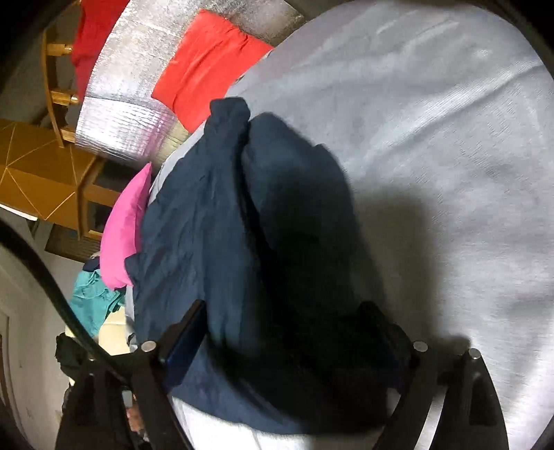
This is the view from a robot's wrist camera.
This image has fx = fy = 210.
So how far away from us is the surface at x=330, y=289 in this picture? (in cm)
It's roughly 12.7 cm from the lens.
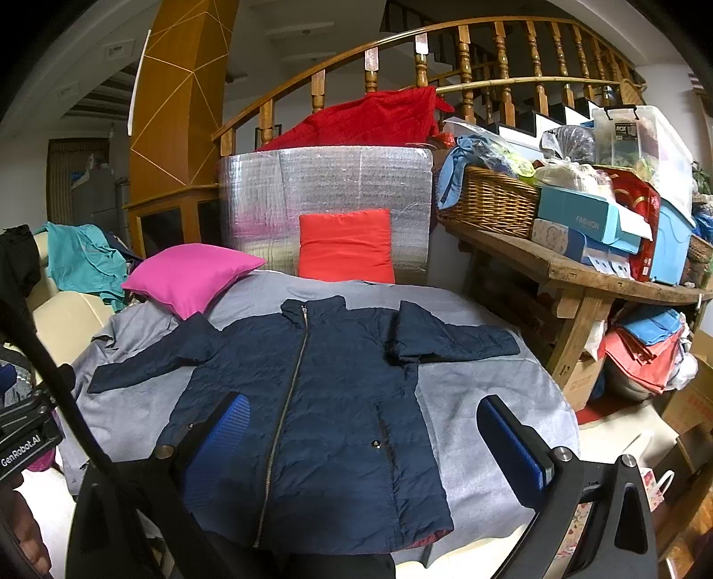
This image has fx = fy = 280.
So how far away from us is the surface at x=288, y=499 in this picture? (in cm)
It's roughly 28.5 cm from the lens.
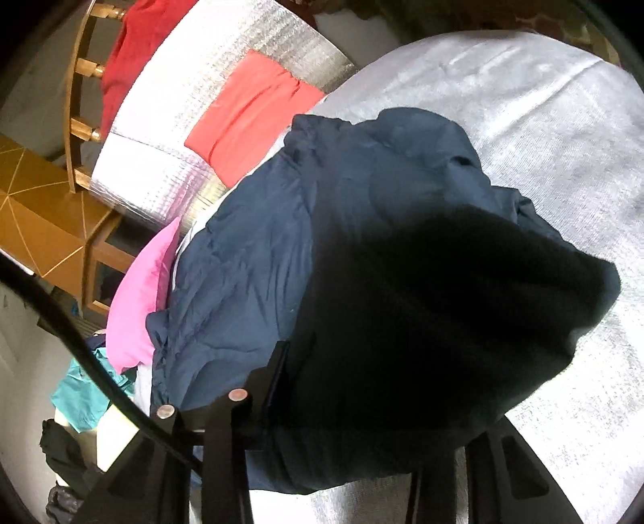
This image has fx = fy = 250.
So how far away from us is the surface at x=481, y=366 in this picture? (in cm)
It's roughly 6.1 cm from the lens.
